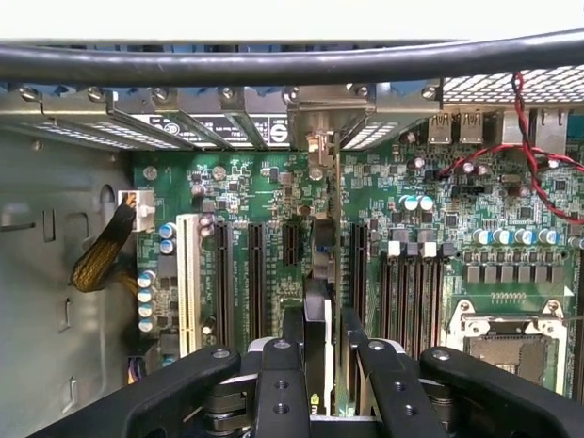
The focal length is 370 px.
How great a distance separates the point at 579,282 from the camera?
228 millimetres

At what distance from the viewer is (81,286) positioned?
16.4 cm

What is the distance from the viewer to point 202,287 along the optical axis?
22.7 cm

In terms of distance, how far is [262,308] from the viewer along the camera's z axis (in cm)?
22.5

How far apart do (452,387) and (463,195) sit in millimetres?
150

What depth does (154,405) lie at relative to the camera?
81 millimetres

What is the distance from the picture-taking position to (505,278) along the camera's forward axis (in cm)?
22.1

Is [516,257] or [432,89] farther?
[516,257]

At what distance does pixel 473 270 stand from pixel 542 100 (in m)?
0.099

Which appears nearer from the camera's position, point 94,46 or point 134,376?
point 94,46

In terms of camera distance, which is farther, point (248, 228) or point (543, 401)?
point (248, 228)

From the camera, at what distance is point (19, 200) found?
0.141m

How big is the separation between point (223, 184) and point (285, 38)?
160 mm

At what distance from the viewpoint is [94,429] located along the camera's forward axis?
71 mm

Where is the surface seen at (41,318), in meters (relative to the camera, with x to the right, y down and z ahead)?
(-0.105, 0.042, 0.154)

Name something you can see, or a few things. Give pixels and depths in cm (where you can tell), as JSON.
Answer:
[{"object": "motherboard", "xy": [462, 237], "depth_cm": 22.6}, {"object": "gpu", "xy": [319, 312]}]

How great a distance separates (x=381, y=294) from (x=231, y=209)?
0.105 meters

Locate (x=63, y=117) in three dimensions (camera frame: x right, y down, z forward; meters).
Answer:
(-0.072, -0.032, 0.117)
